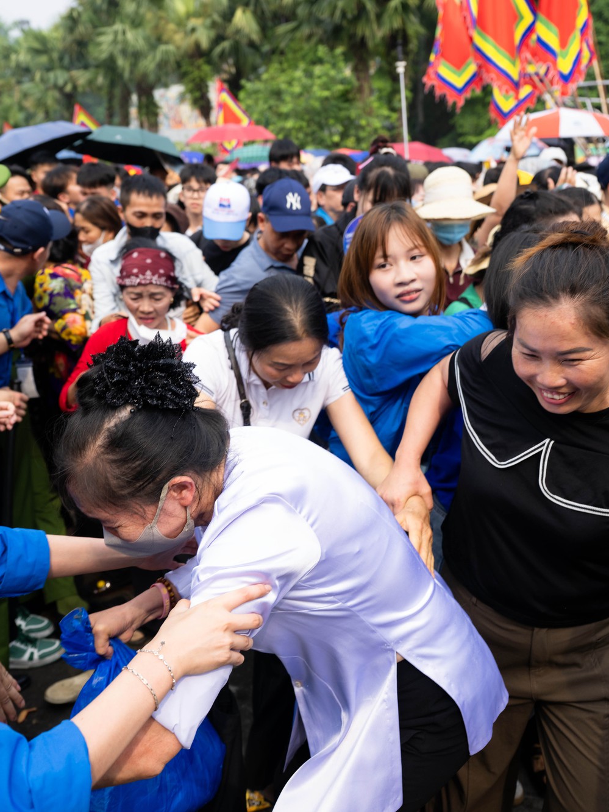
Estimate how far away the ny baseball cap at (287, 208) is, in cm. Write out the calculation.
Endpoints: (286, 177), (286, 232)
Real size ≈ 17.9 cm
Apparent size = 232 - 177 = 55 px
Focal length ≈ 810 px
Depth = focal length × real size / apparent size = 810 × 17.9 / 55 = 263.6 cm
